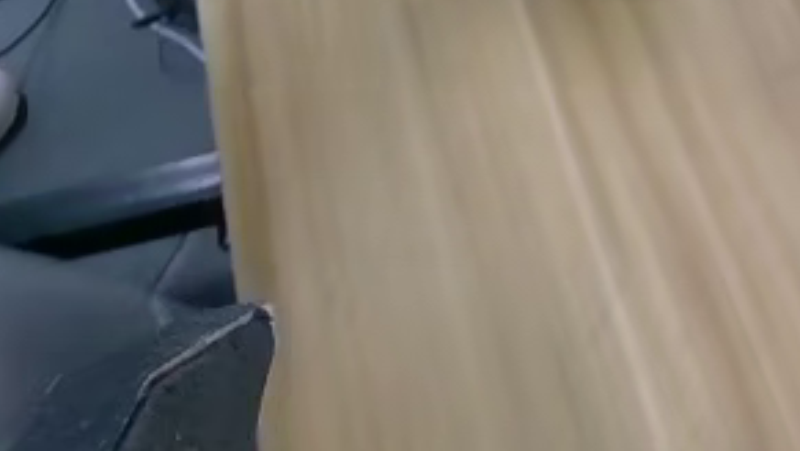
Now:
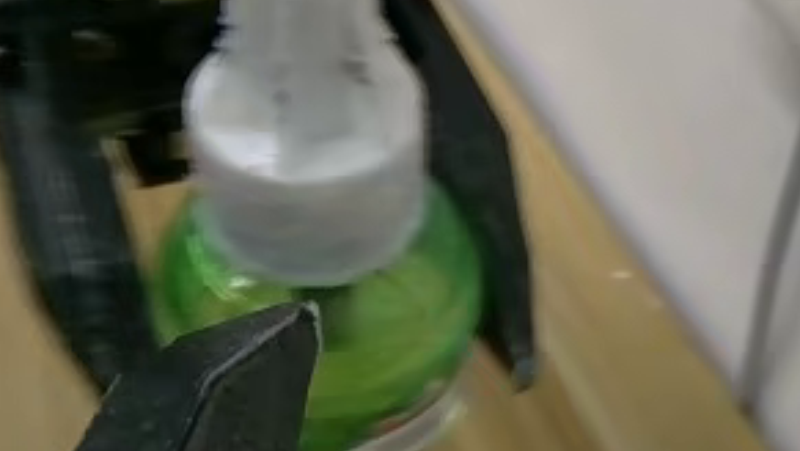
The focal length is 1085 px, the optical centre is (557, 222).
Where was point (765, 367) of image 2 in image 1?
out of view
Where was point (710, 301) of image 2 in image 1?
out of view
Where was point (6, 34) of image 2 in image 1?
moved
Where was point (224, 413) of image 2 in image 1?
on the gripper
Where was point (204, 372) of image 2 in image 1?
on the gripper
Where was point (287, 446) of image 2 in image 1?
on the gripper
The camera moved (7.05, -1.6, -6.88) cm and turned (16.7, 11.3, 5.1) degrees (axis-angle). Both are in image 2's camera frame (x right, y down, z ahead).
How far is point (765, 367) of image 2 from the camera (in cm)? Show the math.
In image 1: out of view, so can't triangulate
Estimated depth ≈ 39.6 cm
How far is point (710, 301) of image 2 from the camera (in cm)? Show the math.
In image 1: out of view, so can't triangulate
Estimated depth ≈ 41.9 cm
